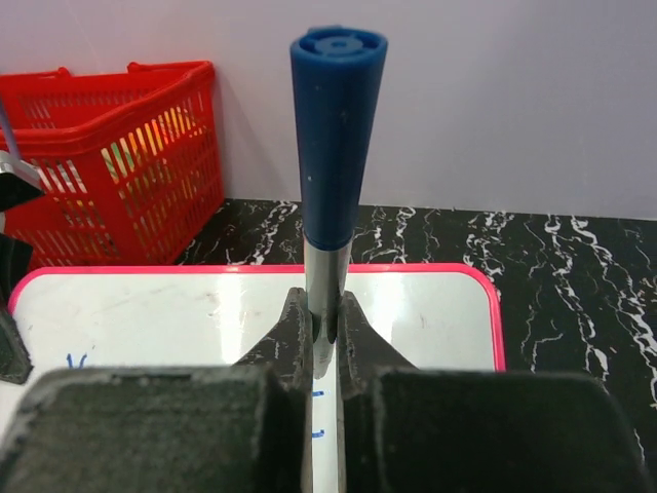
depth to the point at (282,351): 0.090 metres
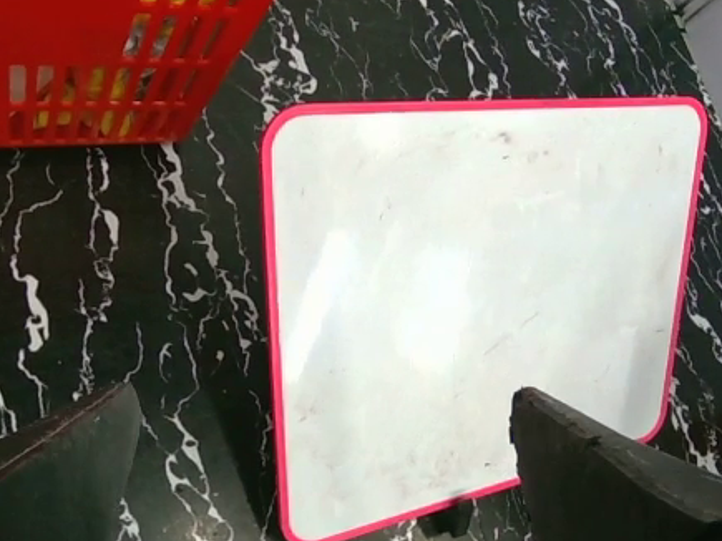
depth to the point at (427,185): 0.393 metres
